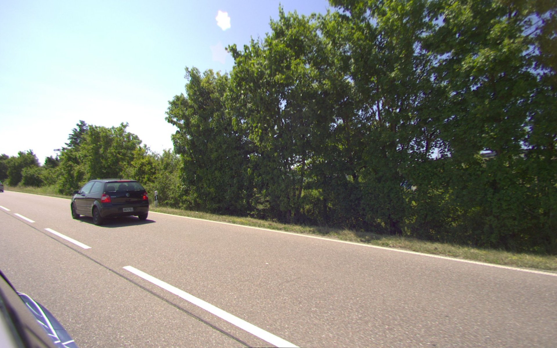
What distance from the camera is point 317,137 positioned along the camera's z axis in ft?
29.7

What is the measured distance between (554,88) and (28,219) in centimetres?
1622

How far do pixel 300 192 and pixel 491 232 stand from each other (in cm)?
534

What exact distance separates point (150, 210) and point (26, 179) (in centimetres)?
5898

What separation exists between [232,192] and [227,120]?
336 cm

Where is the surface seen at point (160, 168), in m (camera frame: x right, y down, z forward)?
(-7.52, -0.33, 19.12)

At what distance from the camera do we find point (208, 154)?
1333 centimetres

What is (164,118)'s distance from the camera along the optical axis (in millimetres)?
15654

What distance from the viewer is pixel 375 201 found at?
27.4ft

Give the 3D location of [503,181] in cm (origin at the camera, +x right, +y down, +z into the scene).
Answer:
(529, 19, 666)

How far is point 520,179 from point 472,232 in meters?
1.57

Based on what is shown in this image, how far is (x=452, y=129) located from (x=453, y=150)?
1.03 meters

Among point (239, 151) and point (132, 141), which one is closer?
point (239, 151)

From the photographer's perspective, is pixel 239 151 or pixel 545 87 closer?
pixel 545 87

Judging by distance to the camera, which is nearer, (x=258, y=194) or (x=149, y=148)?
(x=258, y=194)

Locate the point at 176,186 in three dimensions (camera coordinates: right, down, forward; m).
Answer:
(-5.27, 0.69, 15.65)

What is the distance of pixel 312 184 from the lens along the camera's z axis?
9500 millimetres

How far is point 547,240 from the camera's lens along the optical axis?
621 cm

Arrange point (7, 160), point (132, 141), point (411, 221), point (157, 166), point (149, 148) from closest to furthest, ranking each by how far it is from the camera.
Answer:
point (411, 221) → point (157, 166) → point (149, 148) → point (132, 141) → point (7, 160)

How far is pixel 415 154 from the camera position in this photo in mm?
7607

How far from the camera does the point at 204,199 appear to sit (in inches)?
531

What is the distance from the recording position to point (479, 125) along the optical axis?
668cm

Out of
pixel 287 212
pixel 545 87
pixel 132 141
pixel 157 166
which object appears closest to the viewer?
pixel 545 87
